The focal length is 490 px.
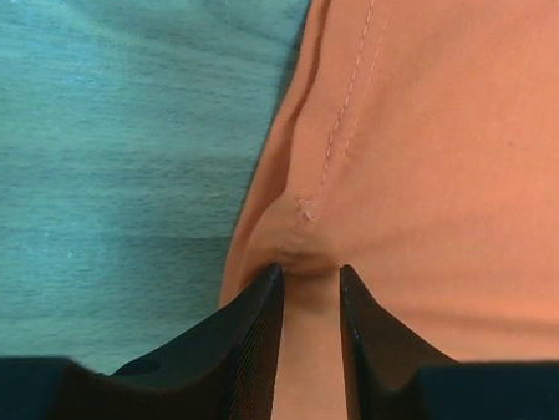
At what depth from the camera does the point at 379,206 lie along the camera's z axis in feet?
0.513

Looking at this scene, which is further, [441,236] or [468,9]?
[441,236]

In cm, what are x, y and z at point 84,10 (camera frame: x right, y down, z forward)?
(-4.8, -4.9, 12.5)

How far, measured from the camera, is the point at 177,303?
152mm

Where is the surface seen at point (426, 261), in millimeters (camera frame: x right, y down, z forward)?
(51, 18, 166)

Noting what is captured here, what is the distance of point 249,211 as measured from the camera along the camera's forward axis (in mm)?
147

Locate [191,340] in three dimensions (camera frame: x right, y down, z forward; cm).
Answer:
(-1.6, 2.4, 9.0)

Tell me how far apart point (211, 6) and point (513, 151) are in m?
0.108

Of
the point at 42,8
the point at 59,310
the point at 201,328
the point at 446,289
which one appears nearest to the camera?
the point at 201,328

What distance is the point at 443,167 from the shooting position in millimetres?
157

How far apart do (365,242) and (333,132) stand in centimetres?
3.8

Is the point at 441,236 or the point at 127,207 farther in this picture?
the point at 441,236

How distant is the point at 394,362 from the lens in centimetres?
7.4

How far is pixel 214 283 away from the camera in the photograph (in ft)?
0.499

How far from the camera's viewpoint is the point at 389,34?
142 millimetres

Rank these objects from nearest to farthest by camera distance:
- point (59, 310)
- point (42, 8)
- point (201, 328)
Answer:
1. point (201, 328)
2. point (42, 8)
3. point (59, 310)

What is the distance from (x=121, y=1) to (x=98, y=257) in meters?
0.069

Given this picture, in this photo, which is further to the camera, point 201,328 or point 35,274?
point 35,274

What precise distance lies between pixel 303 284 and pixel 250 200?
35 millimetres

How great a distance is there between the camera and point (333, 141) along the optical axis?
148mm

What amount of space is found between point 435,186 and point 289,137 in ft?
0.172

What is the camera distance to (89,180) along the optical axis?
0.452 ft

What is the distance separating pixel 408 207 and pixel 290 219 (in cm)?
4.0
